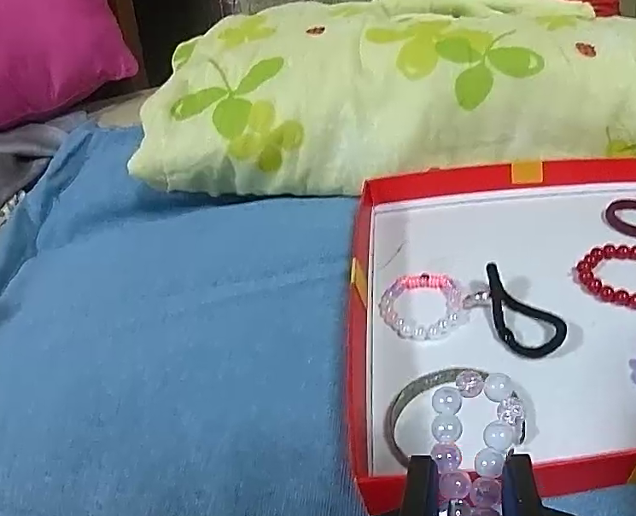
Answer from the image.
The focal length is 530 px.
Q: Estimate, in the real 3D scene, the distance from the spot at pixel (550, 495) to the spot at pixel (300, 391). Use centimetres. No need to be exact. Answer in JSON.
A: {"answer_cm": 14}
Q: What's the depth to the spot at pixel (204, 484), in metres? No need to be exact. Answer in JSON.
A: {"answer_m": 0.23}
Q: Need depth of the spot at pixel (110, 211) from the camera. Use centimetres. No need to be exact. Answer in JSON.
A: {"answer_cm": 53}
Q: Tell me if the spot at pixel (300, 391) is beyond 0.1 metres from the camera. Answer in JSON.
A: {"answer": true}
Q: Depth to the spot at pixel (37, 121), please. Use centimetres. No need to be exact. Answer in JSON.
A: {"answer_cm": 70}
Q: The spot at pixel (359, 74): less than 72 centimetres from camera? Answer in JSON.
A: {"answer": true}
